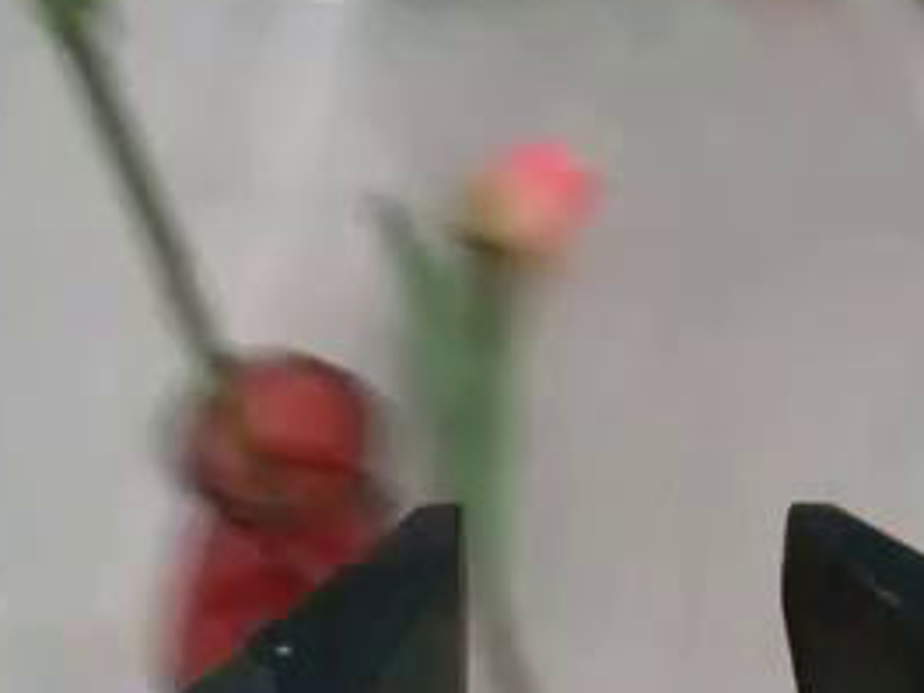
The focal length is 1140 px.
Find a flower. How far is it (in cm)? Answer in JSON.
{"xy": [530, 197], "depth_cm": 35.7}
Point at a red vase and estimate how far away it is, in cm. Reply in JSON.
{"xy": [288, 526], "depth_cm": 19.6}
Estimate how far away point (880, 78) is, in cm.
47.6
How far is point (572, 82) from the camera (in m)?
0.448
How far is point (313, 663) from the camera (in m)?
0.072
